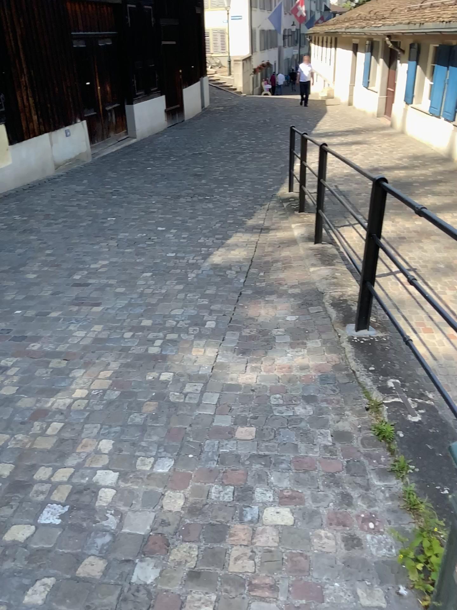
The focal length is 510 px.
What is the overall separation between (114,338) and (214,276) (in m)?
1.33

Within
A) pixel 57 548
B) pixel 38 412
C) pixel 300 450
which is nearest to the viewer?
pixel 57 548

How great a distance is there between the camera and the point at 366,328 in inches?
128

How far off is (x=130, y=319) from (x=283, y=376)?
1.32 metres

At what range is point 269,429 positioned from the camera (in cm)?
241

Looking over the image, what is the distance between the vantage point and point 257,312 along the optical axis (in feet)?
12.2

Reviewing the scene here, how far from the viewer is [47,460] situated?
224cm

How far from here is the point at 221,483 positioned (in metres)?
2.08

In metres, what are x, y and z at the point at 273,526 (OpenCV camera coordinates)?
(0.16, 0.82, 1.86)

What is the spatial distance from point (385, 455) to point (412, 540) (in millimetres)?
468

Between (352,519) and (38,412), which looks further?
(38,412)

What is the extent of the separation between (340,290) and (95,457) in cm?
239

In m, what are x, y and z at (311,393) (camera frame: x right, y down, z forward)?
(0.44, 0.48, 2.69)

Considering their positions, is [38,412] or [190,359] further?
[190,359]

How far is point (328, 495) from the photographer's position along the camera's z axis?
2.00 meters

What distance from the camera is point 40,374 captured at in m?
2.96

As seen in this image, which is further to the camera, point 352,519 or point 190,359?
point 190,359

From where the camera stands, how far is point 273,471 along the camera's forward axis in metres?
2.14

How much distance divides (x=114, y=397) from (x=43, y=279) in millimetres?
2272

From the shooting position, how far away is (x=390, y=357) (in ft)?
9.63

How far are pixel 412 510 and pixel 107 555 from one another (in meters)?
1.12

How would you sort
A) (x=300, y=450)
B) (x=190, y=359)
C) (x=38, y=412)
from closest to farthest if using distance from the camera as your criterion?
(x=300, y=450) → (x=38, y=412) → (x=190, y=359)

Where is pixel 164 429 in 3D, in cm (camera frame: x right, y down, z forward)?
(-31, 60, 244)
